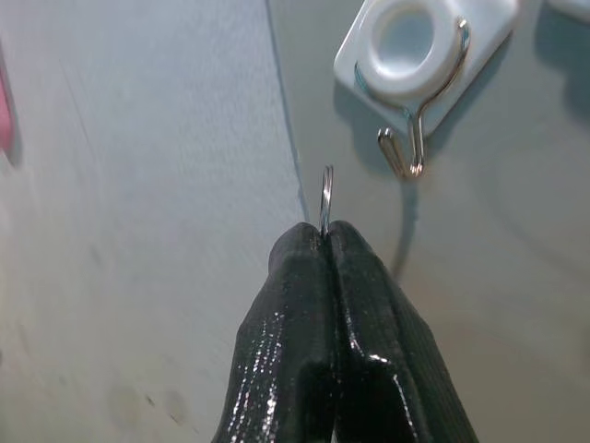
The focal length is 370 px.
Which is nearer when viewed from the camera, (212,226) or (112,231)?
(212,226)

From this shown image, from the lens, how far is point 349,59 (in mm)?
112

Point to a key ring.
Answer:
(326,191)

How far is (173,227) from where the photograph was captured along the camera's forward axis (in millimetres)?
204

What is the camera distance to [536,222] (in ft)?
0.290

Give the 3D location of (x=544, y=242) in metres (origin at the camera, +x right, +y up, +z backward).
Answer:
(0.059, -0.006, -0.088)

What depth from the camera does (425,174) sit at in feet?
0.341

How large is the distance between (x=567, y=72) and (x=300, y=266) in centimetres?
7.2

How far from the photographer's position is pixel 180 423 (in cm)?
23.6

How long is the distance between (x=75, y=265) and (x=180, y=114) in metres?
0.206

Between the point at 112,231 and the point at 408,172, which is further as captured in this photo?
the point at 112,231

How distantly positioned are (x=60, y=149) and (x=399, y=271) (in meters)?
0.298

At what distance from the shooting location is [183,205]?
194 millimetres

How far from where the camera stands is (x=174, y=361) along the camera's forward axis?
22.8 centimetres

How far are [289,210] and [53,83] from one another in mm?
253

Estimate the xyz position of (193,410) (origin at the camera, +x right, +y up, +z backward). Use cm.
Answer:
(-6.1, -11.5, -22.3)

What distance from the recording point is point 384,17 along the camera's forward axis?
9.8cm

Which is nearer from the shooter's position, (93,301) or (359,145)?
(359,145)
